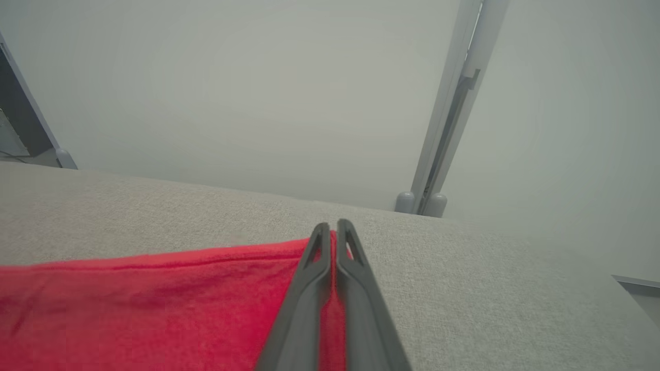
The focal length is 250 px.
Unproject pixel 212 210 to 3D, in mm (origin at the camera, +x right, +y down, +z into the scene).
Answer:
(-133, 5, 286)

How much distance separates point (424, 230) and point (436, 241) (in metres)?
0.023

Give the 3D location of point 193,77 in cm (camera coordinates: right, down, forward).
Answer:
(-28.0, -26.3, 51.6)

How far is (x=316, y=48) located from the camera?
1.488 feet

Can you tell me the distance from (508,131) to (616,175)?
0.800 ft

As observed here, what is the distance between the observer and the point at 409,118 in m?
0.497

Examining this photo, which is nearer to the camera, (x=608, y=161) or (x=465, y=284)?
(x=465, y=284)

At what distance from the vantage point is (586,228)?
56.2 centimetres

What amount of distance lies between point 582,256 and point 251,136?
586 millimetres

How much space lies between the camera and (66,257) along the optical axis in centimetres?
21.0

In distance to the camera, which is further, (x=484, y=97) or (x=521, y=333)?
(x=484, y=97)

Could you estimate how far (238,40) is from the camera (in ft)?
1.524

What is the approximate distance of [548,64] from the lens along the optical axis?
0.408 metres

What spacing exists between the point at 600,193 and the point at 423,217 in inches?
19.22

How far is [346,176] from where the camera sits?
59.2 cm

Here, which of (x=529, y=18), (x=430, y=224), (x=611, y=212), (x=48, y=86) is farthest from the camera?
(x=48, y=86)

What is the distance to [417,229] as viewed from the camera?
29.2 cm

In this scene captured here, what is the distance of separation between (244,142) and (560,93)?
24.38 inches

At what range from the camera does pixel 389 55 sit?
0.443 meters

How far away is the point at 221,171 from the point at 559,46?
70.6 cm

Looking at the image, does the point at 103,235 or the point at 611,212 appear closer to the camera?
the point at 103,235

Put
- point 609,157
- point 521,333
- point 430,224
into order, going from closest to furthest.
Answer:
point 521,333 < point 430,224 < point 609,157

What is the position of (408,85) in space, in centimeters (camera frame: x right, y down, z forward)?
(14.4, -22.1, 46.5)
